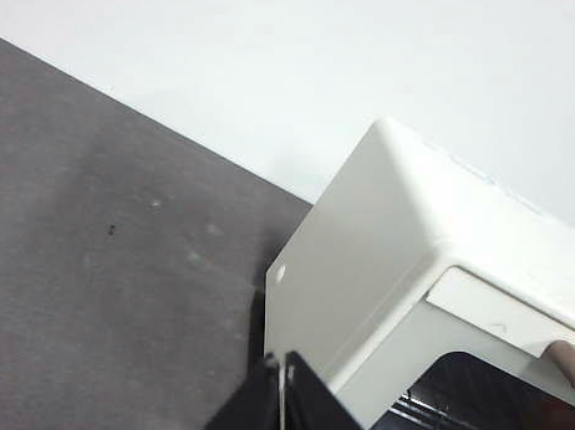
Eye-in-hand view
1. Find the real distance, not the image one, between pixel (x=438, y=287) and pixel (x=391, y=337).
1.5 in
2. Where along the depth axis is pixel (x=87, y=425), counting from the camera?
12.8 in
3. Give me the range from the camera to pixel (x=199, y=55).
27.0 in
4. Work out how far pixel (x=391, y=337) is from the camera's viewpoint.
11.4 in
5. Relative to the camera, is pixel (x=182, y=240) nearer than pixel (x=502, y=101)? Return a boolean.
true
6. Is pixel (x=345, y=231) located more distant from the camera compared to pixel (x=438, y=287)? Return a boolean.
true
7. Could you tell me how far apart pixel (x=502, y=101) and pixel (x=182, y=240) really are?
17.2 in
